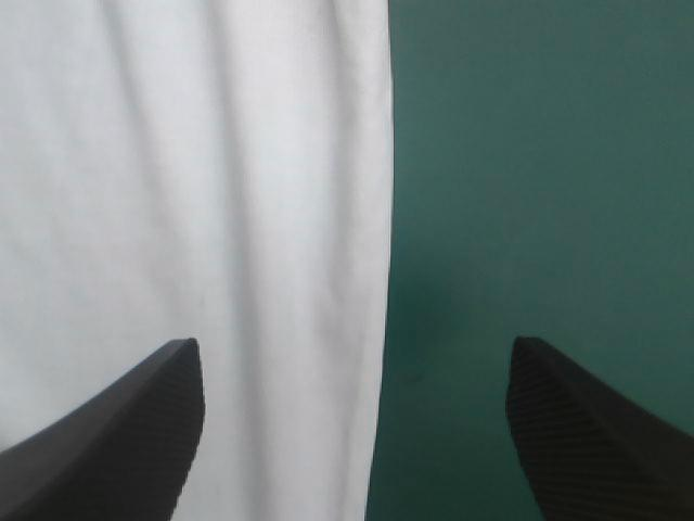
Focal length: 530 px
The up/down move of the end effector in its own frame that lines it up with the white cloth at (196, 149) is 3 cm up.
In this image, the white cloth sits on the gripper's left.
The white cloth is at a depth of 22 cm.
